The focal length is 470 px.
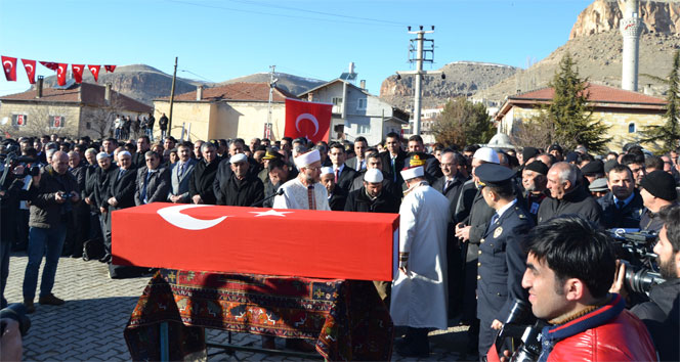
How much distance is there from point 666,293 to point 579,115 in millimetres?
35952

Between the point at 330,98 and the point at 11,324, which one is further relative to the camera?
the point at 330,98

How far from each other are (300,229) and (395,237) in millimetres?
762

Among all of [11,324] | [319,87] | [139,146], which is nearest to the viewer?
[11,324]

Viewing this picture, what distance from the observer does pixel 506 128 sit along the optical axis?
155ft

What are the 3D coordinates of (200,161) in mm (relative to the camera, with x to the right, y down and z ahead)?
(-2524, -361, 8445)

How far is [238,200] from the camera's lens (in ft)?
21.8

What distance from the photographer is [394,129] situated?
58094 millimetres

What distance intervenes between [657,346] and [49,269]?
21.5 ft

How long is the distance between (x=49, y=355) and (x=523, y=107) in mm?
42021

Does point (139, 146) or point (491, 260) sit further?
point (139, 146)

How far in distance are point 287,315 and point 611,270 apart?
2596 mm

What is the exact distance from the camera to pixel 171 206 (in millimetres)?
4027

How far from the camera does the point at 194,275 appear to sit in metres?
3.96

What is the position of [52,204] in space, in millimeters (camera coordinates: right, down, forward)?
(-3695, 296, 6016)

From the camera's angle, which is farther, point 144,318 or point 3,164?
point 3,164

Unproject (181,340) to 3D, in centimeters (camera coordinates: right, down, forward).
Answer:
(-145, 146, 429)

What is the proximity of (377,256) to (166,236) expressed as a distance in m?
1.69

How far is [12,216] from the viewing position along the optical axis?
5.39m

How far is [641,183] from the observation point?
4.09 metres

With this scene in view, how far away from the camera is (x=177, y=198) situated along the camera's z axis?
7988mm

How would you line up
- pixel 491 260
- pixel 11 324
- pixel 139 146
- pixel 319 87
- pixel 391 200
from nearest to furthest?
pixel 11 324 → pixel 491 260 → pixel 391 200 → pixel 139 146 → pixel 319 87

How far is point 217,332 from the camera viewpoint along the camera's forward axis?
17.2ft
